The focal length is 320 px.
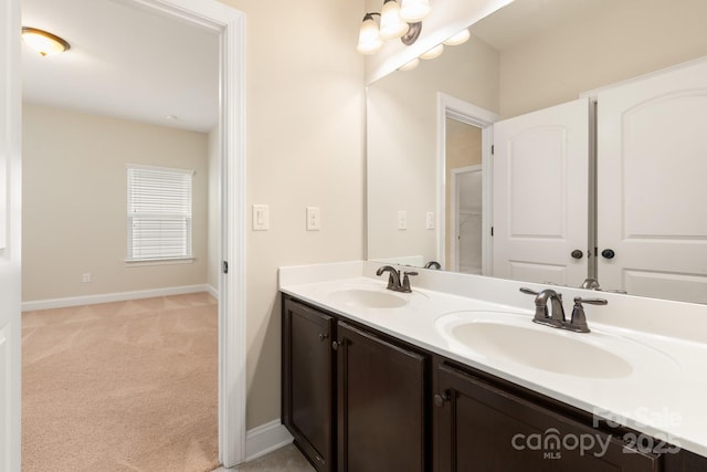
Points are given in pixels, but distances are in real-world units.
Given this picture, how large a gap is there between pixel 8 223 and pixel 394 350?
3.45 feet

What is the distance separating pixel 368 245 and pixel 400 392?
1.07 metres

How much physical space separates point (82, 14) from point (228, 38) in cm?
174

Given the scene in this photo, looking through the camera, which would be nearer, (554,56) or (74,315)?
(554,56)

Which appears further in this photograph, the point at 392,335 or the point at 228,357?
the point at 228,357

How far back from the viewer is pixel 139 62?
293 centimetres

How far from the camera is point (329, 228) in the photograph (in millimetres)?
1817

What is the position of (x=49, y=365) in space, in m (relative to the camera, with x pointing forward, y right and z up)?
(2.49, -2.37, -1.01)

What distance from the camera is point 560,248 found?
1.15 m

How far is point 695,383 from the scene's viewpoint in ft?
2.10

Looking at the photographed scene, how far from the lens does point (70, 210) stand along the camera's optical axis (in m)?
4.15

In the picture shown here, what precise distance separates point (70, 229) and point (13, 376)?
440cm

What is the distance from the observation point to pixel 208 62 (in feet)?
9.71

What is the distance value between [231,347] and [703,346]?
1632mm

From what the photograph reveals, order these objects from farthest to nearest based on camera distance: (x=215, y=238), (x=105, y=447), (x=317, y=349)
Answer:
(x=215, y=238), (x=105, y=447), (x=317, y=349)

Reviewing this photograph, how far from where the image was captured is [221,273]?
5.00ft

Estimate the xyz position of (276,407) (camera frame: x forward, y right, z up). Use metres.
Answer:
(1.62, -0.39, -0.87)

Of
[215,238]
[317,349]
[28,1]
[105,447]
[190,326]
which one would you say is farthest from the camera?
[215,238]

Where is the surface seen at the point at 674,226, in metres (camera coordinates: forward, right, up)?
(0.91, 0.92, 0.03)

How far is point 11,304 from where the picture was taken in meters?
0.80

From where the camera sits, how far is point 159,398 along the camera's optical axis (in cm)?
203

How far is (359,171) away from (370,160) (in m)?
0.09

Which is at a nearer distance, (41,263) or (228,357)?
(228,357)
